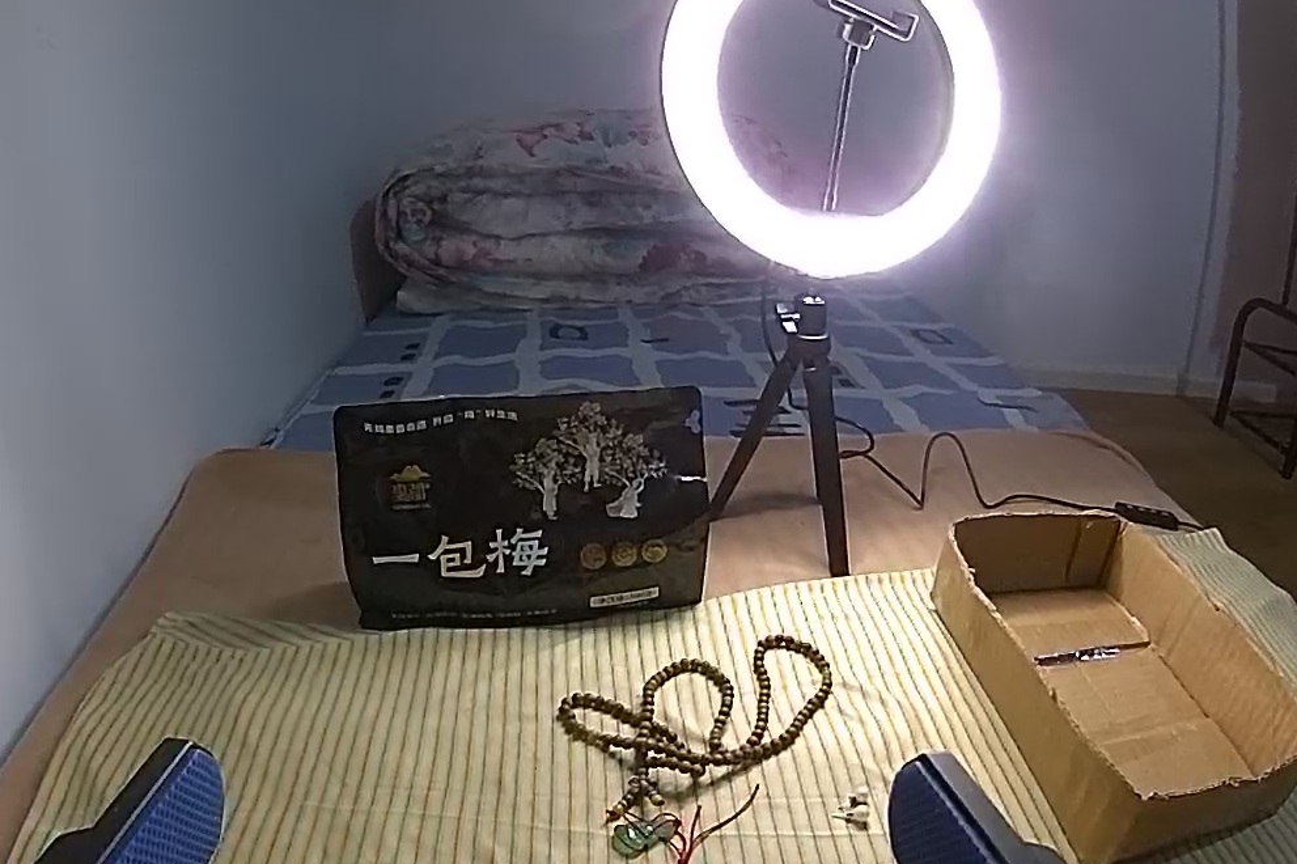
Measured across, the black snack bag at <555, 508> comes to 14.7 cm.
The estimated length of the black snack bag at <555, 508> is 23.7 cm.
